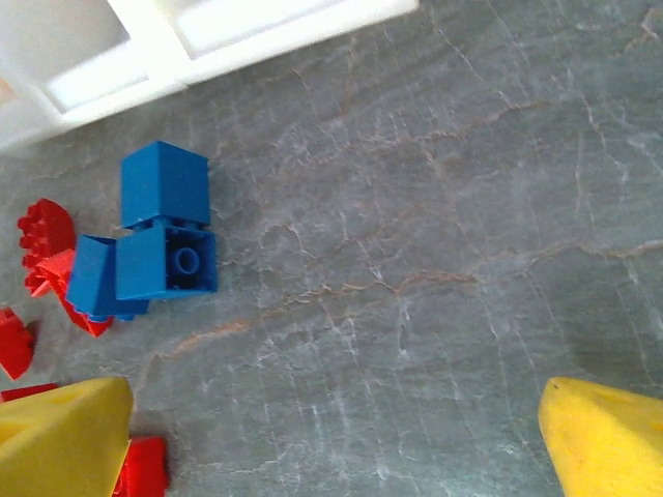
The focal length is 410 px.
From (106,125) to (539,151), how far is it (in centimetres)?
28.2

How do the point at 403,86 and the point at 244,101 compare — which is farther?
the point at 244,101

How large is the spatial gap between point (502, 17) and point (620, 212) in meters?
0.082

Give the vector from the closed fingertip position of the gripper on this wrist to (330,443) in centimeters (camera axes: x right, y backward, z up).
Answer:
(-0.2, -7.1, -4.6)

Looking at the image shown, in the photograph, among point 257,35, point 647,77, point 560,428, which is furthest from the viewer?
point 257,35

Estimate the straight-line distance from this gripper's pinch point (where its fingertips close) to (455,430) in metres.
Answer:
0.069

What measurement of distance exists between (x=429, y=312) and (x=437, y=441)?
4.6 centimetres

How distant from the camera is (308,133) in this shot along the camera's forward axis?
18.9 centimetres

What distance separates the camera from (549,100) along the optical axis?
0.447 feet

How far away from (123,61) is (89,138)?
0.400 ft

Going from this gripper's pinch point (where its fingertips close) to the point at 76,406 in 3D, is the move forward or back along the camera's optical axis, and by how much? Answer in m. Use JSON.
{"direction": "back", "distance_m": 0.018}

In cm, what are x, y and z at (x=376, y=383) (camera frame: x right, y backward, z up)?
(1.6, -15.8, -5.4)

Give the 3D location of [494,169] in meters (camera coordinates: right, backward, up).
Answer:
(0.056, -0.143, 0.027)

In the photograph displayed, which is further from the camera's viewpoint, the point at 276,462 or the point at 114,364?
the point at 114,364

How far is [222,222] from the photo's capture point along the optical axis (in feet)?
0.697

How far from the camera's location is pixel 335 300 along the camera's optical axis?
6.75 inches

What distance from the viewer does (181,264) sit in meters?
0.199

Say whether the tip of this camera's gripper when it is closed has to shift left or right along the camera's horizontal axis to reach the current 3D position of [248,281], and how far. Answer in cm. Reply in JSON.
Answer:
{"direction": "left", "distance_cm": 4.3}

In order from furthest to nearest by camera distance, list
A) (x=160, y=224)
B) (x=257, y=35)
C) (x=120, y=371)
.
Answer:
(x=120, y=371) > (x=160, y=224) > (x=257, y=35)

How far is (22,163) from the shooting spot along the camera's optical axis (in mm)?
355

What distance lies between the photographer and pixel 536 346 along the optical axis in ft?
0.427

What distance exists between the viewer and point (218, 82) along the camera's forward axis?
22.7cm

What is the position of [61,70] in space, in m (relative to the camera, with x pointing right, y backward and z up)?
(-0.173, -0.252, 0.110)

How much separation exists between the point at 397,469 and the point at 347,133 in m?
0.137

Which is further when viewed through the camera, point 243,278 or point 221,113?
point 221,113

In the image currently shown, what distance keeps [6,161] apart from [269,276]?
34.3 cm

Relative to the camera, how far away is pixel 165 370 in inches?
8.79
